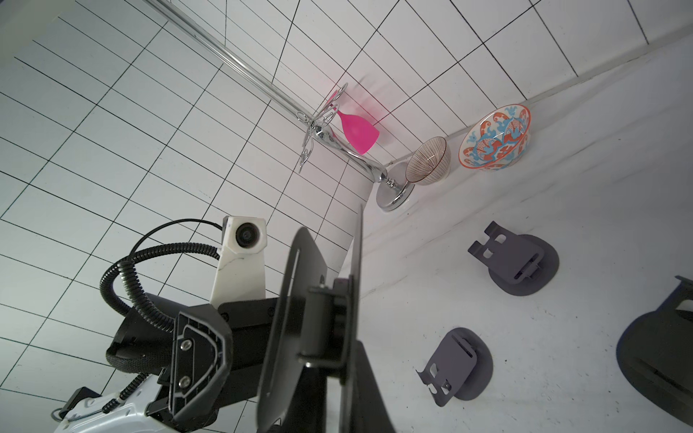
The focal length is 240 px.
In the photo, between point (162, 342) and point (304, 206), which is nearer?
point (162, 342)

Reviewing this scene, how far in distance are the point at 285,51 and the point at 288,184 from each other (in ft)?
1.18

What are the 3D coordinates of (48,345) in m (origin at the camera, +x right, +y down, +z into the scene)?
(-0.633, 0.265, 0.532)

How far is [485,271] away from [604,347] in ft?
0.49

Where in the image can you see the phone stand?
(300,300)

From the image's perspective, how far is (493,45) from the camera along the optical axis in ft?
1.44

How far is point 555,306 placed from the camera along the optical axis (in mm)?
290

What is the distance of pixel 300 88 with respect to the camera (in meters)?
0.77

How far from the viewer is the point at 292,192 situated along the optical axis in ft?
2.70

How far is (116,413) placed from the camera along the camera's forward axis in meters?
0.30

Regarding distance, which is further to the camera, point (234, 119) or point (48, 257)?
point (234, 119)

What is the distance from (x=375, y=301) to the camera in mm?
572

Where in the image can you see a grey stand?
(460, 361)

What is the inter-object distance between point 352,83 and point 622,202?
1.877ft

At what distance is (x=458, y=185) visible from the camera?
1.699 ft

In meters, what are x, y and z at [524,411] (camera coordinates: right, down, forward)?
(0.211, 0.203, 0.270)

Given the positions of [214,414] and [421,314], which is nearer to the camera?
[214,414]

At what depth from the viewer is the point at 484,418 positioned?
0.979 ft

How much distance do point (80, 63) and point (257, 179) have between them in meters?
0.50
